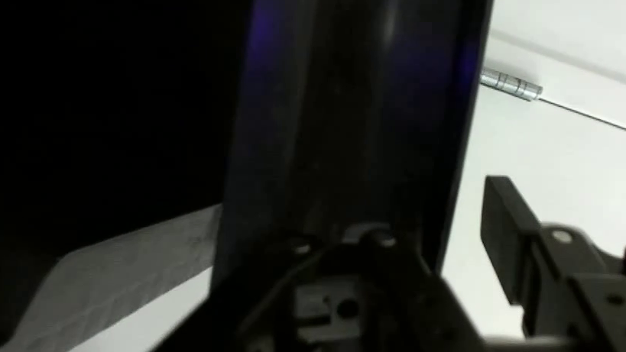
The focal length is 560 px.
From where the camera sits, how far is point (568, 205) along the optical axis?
2.078 feet

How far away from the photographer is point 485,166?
0.65 metres

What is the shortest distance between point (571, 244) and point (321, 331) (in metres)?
0.06

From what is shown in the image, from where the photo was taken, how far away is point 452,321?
0.09 metres

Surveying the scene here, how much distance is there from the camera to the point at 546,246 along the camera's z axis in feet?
0.40

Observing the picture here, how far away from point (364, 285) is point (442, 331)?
3.2 cm

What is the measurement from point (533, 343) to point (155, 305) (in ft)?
2.08

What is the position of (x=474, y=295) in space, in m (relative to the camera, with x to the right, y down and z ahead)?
(0.191, 0.141, 0.658)

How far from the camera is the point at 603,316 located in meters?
0.09

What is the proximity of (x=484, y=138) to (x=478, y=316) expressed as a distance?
211 millimetres

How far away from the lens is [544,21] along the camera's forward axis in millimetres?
632

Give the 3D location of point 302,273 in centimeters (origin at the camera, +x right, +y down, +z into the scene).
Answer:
(-0.2, 1.9, 11.3)

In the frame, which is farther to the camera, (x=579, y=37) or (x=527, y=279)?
(x=579, y=37)

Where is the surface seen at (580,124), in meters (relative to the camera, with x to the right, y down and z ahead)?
(0.309, -0.059, 0.627)

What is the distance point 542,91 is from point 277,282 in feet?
1.98

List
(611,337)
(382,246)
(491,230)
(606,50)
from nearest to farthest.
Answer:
(611,337)
(382,246)
(491,230)
(606,50)

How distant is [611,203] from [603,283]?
59.9 centimetres

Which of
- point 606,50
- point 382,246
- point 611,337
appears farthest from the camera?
point 606,50

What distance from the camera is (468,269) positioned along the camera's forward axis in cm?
65.8

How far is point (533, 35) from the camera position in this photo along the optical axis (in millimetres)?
637

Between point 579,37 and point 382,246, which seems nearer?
point 382,246

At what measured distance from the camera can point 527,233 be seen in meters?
0.13

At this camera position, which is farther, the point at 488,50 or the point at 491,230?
the point at 488,50
